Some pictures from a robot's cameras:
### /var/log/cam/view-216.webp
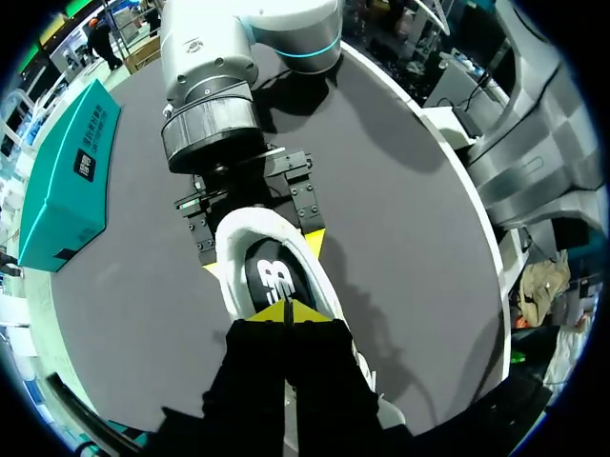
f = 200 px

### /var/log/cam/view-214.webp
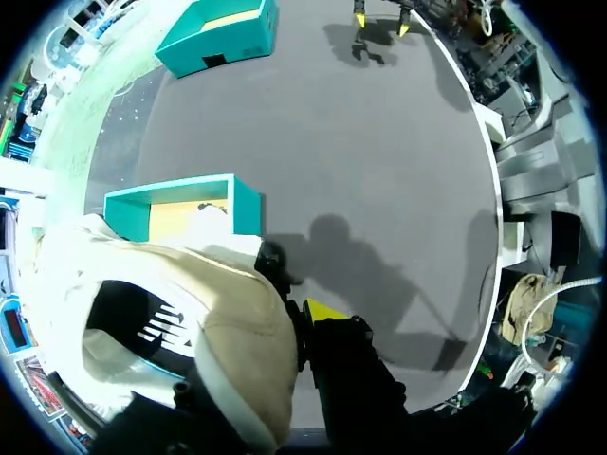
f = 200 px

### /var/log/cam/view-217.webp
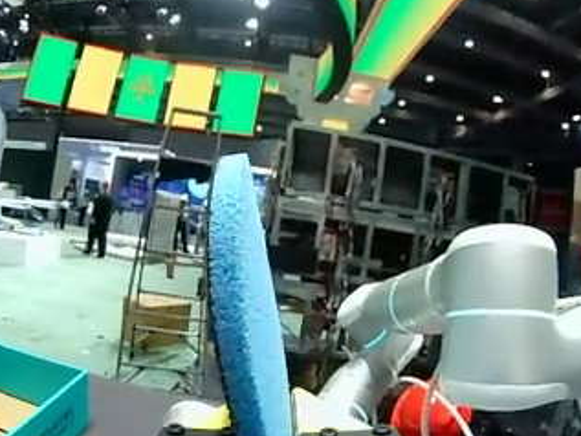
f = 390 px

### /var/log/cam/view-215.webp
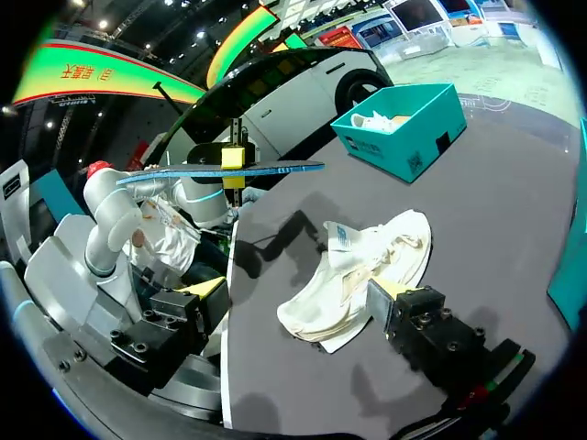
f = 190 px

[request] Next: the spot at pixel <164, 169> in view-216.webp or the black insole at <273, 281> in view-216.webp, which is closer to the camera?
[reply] the black insole at <273, 281> in view-216.webp
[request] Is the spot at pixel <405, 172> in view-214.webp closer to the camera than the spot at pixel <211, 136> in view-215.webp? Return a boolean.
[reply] true
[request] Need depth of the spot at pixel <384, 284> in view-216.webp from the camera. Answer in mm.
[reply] 225 mm
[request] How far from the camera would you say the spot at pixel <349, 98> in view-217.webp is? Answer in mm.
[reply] 7026 mm
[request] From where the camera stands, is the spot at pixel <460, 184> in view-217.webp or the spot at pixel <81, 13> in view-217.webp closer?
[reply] the spot at pixel <460, 184> in view-217.webp
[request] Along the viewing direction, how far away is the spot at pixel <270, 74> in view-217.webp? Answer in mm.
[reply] 7138 mm
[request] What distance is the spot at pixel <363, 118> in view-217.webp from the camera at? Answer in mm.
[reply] 7089 mm
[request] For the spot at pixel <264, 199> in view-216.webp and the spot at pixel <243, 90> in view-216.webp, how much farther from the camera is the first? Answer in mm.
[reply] 135 mm
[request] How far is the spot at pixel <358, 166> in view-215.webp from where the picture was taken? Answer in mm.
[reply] 620 mm
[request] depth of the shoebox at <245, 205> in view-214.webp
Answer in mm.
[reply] 291 mm
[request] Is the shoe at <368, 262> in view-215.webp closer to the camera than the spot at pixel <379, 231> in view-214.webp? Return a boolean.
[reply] true
